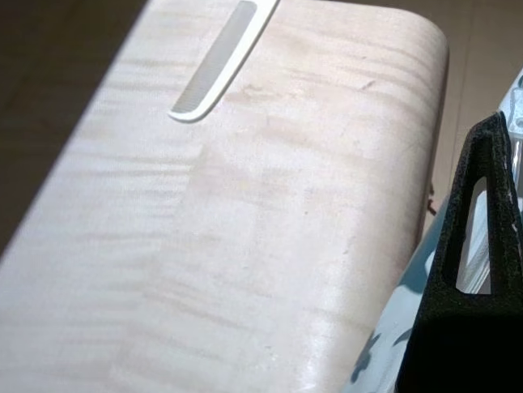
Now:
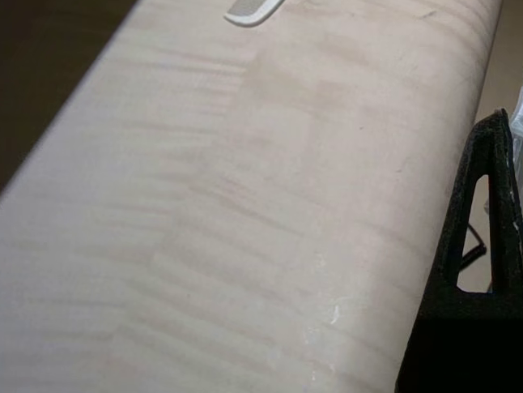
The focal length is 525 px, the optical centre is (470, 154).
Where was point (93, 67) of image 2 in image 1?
[46, 183]
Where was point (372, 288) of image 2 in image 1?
[324, 376]
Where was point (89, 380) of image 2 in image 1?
out of view
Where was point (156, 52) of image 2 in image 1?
[105, 160]
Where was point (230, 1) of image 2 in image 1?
[173, 98]
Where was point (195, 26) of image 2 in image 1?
[141, 128]
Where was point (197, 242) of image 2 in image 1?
[152, 350]
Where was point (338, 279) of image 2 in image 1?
[290, 372]
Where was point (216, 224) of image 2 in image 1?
[169, 329]
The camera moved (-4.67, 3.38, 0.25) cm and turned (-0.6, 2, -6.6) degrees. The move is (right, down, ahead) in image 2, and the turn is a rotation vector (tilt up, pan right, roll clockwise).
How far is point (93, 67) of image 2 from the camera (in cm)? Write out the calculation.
In image 1: (46, 183)
Lens distortion: too large to triangulate
Depth ≈ 29.3 cm
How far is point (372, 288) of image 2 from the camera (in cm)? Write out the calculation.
In image 1: (324, 376)
Lens distortion: small
Without the rotation = (324, 376) rotated by (0.6, -2, 6.6) degrees = (280, 353)
Disparity in x = 280 − 372 = -92 px
Pixels from centre = 280 − 470 = -190 px
Depth = (focal length × move right − pixels from centre × move ahead) / disparity = (525 × (-4.67) − (-190) × 0.25) / (-92) = (-2451.75 − (-47.5)) / (-92) = -2404.25 / (-92) = 26.1 cm
